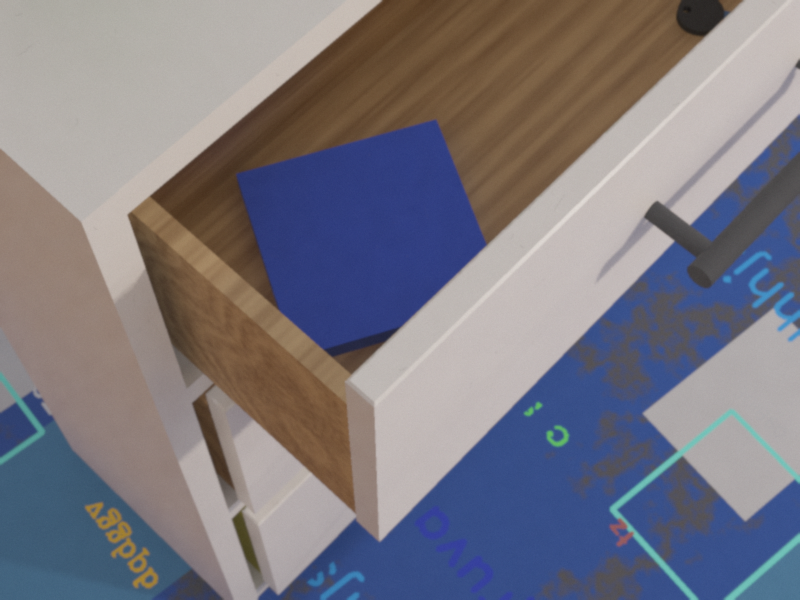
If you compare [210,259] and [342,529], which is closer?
[210,259]

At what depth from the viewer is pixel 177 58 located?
443mm

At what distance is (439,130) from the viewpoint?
59.8 cm

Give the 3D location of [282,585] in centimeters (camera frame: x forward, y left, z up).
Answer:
(82.3, 6.8, -16.6)

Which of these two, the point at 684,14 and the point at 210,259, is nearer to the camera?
the point at 210,259

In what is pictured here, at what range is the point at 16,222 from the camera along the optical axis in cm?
49.2

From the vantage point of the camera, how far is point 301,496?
2.408 ft

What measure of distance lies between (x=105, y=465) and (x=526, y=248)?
449 mm

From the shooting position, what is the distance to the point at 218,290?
45.5cm

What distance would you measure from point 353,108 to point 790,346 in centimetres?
42.7

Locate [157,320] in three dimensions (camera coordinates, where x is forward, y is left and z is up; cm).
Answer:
(49.8, 8.5, -0.7)

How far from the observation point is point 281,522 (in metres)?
0.74

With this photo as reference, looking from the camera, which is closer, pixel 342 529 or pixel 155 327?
pixel 155 327

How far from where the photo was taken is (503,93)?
0.62 metres

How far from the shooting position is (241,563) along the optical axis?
772 millimetres

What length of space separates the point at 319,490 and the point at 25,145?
364 millimetres

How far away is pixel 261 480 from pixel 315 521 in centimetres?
12.9

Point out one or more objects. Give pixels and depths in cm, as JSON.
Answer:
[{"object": "tile", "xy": [361, 233], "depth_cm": 57.5}]
